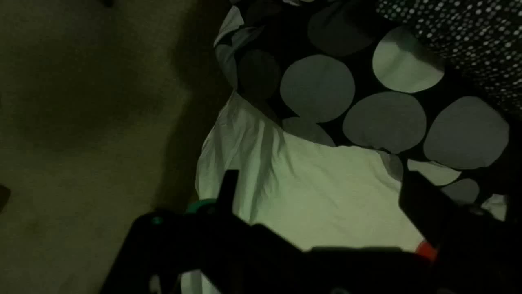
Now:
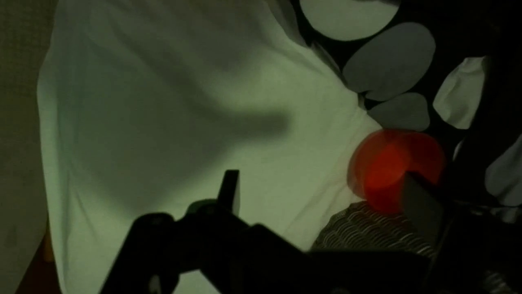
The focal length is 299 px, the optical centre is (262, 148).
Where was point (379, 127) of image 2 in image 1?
hidden
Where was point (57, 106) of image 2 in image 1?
[253, 208]
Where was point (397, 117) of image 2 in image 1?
hidden
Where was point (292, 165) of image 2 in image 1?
hidden
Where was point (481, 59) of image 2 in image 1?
[503, 197]
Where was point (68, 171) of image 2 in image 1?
hidden
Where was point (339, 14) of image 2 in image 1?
[430, 176]
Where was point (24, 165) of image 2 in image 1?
[105, 222]
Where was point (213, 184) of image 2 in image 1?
hidden
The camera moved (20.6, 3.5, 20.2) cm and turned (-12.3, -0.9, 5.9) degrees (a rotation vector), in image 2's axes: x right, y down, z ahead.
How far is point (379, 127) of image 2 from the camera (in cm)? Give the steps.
Same point in image 1: hidden, so can't triangulate
Depth ≈ 41.4 cm
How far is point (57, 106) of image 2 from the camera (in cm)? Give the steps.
Same point in image 1: (253, 208)
Lens distortion: small
Without the rotation = (253, 208) rotated by (12.3, 0.9, -5.9) degrees = (261, 143)
Shift in x = 261 − 57 = 204 px
Pixels from centre = 261 − 262 = -1 px
Depth = (focal length × move right − pixels from centre × move ahead) ÷ shift = (299 × 20.6 − (-1) × 20.2) ÷ 204 = (6159.4 − (-20.2)) ÷ 204 = 6179.6 ÷ 204 = 30.3 cm
